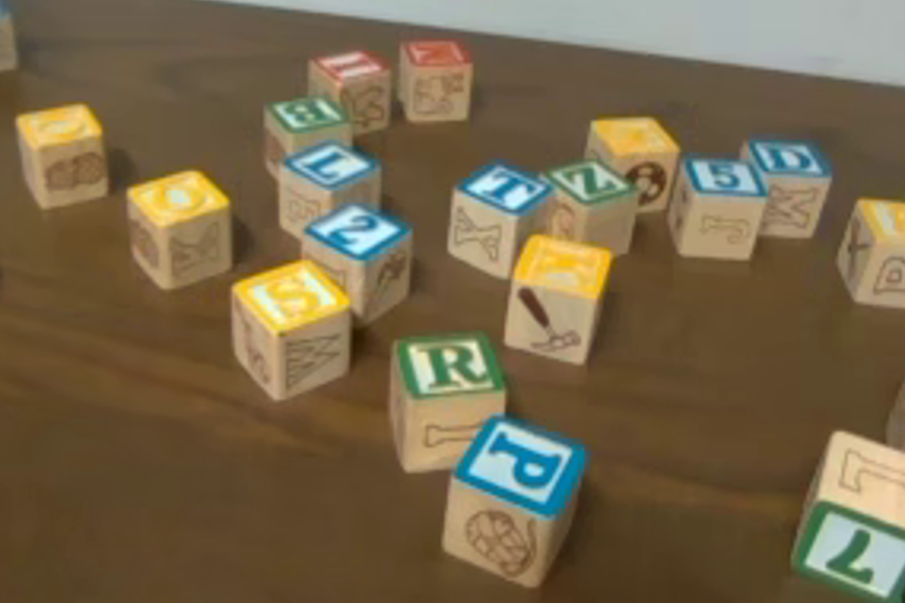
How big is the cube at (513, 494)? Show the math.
Actual span ≈ 4.1 cm
Edge pixels: (486, 568), (538, 428)
Span in pixels = √((538 - 486)² + (568 - 428)²) = 149 px
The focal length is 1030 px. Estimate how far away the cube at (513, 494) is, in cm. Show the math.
Distance = focal length × actual span / span in pixels = 1030 × 4.1 / 149 = 28.3 cm
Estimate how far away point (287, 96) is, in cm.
52.6
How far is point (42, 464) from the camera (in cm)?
31.3
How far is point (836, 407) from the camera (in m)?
0.35
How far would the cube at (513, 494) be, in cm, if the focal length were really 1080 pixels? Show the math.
Distance = focal length × actual span / span in pixels = 1080 × 4.1 / 149 = 29.7 cm
